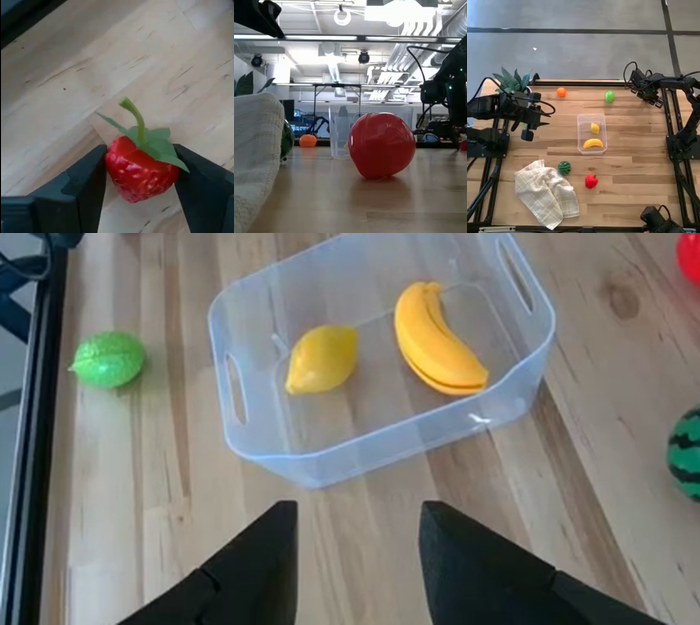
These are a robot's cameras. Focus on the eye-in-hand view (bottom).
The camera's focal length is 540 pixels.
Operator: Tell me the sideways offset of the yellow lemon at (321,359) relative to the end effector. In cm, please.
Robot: 1.0 cm left
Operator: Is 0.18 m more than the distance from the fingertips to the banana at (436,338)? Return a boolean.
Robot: False
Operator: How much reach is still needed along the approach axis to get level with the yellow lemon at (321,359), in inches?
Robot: 10.8 in
